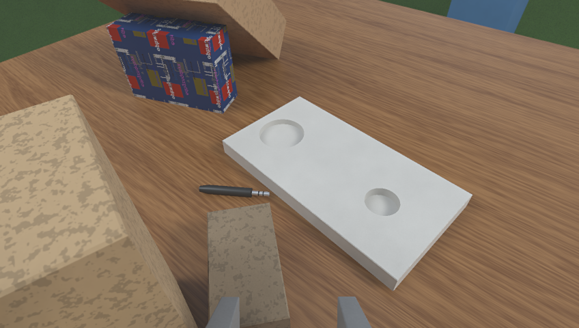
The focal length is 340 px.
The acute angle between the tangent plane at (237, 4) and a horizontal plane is 90 deg.
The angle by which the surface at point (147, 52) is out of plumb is 0 deg.
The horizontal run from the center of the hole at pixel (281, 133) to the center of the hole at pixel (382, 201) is 10.6 centimeters.
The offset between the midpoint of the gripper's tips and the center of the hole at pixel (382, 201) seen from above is 11.9 centimeters.
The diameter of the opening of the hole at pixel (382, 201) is 2.5 centimeters.
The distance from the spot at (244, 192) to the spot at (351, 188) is 8.1 centimeters.
